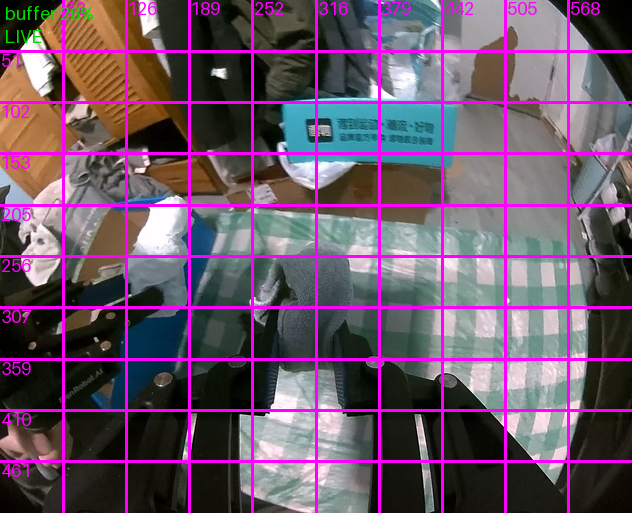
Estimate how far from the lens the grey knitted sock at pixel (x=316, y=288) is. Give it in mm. 102 mm
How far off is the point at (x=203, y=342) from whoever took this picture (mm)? 295 mm
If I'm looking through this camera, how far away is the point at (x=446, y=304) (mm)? 266 mm
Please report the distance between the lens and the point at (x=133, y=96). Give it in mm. 519 mm
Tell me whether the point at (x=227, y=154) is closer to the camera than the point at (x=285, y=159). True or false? False
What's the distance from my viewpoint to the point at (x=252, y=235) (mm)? 348 mm
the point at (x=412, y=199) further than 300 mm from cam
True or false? True
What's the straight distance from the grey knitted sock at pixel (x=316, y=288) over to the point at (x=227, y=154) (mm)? 768 mm
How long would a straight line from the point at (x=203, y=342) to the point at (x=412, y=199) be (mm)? 559 mm
